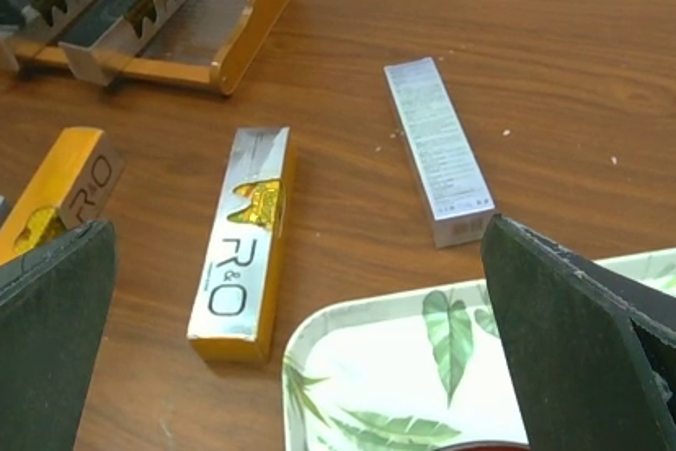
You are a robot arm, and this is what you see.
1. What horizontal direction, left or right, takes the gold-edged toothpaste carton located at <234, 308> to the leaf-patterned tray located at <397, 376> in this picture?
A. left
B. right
B
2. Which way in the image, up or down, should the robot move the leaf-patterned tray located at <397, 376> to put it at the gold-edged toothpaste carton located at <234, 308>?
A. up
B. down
A
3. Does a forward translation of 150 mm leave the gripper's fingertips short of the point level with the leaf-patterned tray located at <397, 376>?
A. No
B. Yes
A
